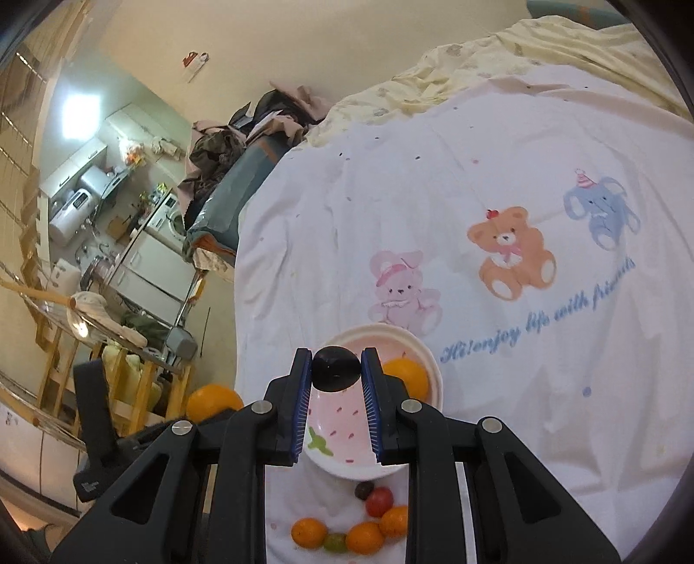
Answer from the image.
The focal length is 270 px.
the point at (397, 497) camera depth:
222 millimetres
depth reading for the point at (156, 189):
2444 millimetres
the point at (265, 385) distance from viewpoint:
401 millimetres
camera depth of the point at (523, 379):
210 millimetres
